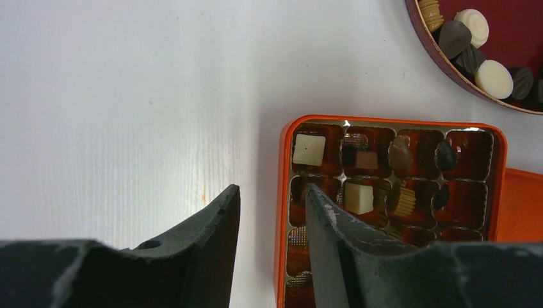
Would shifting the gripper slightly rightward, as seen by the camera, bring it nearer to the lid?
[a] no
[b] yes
b
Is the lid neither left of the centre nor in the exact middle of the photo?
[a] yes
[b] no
a
